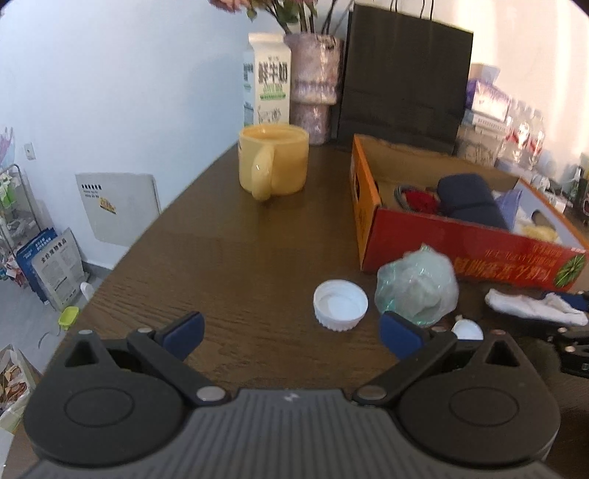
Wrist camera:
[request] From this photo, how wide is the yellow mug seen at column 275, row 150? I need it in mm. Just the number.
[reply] 92
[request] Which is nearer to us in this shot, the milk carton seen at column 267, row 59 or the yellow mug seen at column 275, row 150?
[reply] yellow mug
